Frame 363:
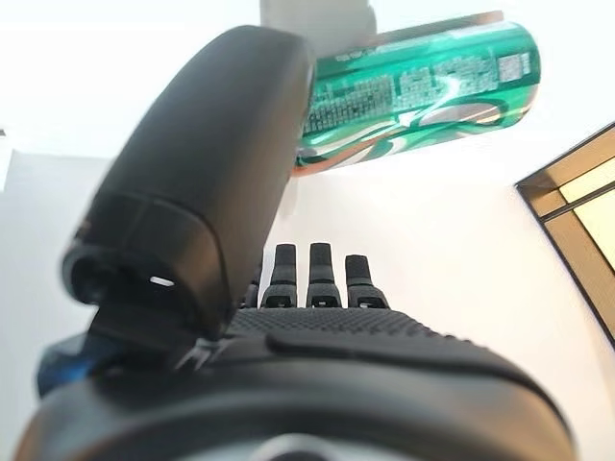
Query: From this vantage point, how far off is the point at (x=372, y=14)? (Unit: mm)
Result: Roughly 163 mm from the viewpoint.
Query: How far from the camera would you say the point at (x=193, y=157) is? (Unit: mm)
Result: Roughly 54 mm.
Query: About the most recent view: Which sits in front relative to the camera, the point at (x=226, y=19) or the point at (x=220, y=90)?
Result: Should be the point at (x=220, y=90).
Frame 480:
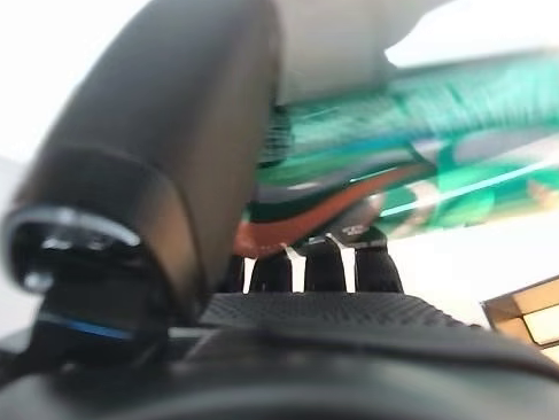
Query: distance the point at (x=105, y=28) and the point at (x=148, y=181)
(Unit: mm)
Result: Estimated: 113 mm.
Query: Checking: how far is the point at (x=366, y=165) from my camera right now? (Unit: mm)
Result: It's about 101 mm away.
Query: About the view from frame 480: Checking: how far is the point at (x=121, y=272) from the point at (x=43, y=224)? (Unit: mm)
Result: That's roughly 11 mm.
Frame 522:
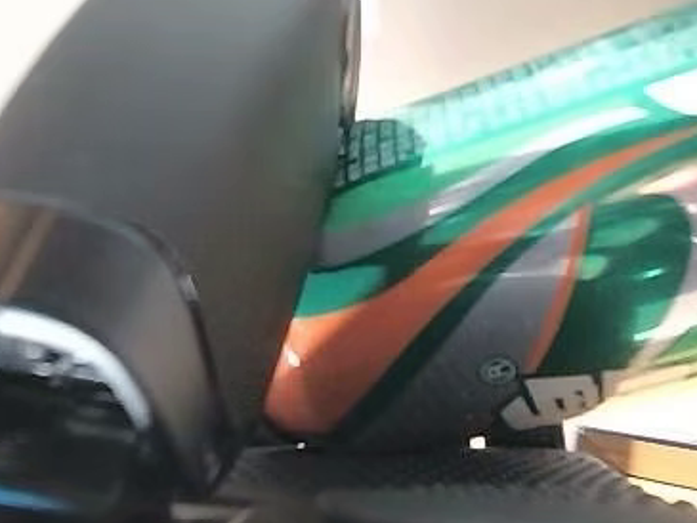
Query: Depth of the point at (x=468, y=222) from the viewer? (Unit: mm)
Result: It's about 77 mm away.
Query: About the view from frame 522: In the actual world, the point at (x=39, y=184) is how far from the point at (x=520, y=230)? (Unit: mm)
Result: Around 55 mm.
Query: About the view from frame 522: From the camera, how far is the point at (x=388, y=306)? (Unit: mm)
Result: 79 mm from the camera.
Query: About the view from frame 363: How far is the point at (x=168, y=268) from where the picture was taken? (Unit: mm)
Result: Roughly 46 mm from the viewpoint.
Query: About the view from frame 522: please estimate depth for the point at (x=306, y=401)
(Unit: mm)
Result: That's 83 mm.
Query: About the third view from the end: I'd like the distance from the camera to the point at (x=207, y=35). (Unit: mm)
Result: Approximately 153 mm.
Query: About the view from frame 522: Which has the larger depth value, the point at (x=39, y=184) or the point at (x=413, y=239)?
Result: I'd go with the point at (x=413, y=239).
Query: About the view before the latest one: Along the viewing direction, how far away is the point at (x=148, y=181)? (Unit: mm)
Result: 44 mm or so.
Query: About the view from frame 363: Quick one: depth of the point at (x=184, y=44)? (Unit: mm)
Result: Approximately 155 mm.
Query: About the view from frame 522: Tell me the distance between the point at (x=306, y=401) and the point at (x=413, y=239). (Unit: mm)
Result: Roughly 28 mm in a straight line.
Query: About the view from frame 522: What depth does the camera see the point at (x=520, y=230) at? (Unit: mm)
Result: 75 mm or so.
